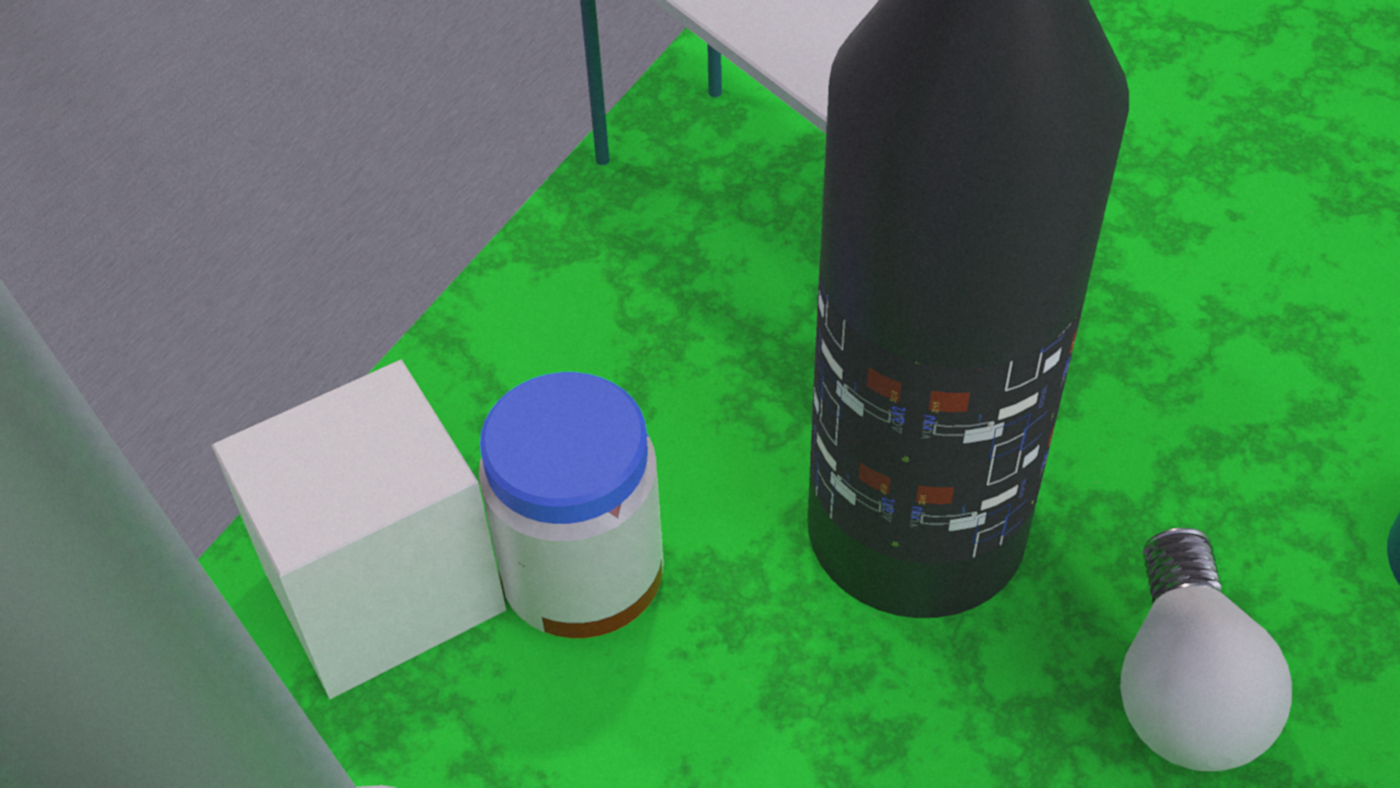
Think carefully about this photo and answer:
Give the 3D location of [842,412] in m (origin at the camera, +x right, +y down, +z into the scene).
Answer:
(0.049, 0.006, 0.588)

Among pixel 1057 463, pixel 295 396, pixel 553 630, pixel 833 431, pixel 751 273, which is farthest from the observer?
pixel 295 396

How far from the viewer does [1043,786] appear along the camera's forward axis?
2.031 feet

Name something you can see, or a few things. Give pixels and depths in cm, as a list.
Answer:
- box [365, 525]: 58.8 cm

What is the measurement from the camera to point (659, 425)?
0.722m

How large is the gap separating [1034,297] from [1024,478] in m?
0.107

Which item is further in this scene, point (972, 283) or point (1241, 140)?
point (1241, 140)

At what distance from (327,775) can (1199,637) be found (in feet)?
1.153

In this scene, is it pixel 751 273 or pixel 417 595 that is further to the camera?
pixel 751 273

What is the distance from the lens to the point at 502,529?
24.06 inches

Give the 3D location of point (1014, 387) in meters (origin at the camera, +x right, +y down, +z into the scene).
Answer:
(0.101, -0.002, 0.553)

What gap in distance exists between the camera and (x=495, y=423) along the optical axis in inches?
23.90

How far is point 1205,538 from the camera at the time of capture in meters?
0.639

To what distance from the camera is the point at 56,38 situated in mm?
2009

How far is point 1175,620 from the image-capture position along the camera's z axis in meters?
0.601

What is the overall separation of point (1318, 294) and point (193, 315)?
4.138ft

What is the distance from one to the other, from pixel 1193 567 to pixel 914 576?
0.101m

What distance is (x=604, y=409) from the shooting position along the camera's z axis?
61.0 centimetres
